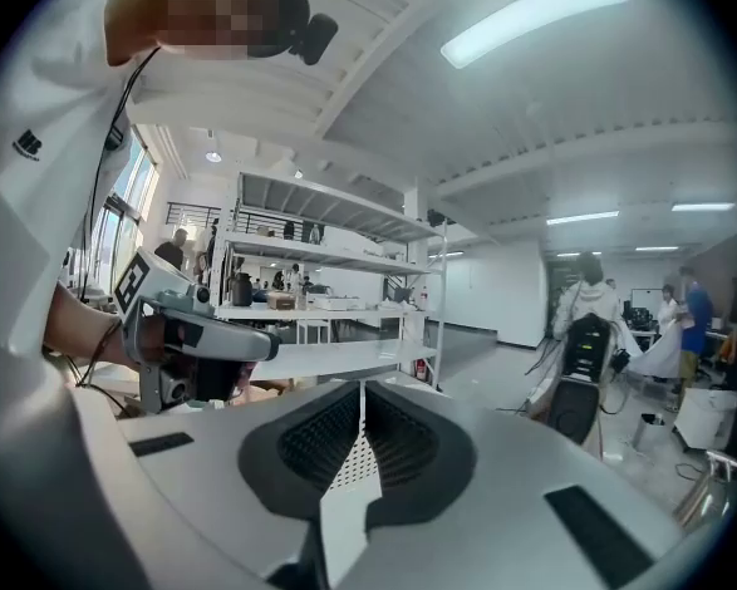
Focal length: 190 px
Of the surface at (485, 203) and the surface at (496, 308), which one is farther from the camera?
The surface at (496, 308).
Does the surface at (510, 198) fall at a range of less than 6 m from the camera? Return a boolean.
True
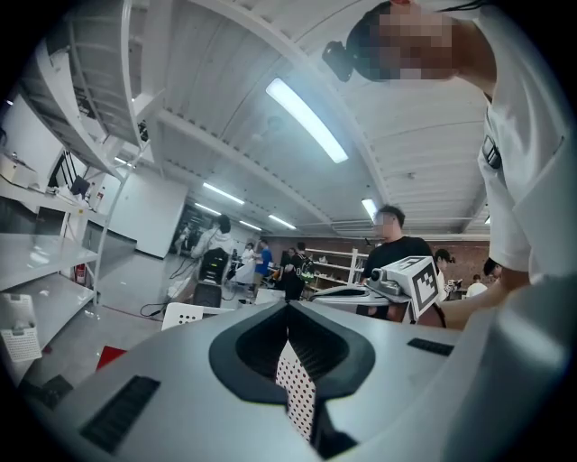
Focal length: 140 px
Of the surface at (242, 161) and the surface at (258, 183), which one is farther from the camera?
The surface at (258, 183).
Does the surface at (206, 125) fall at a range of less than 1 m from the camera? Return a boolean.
False
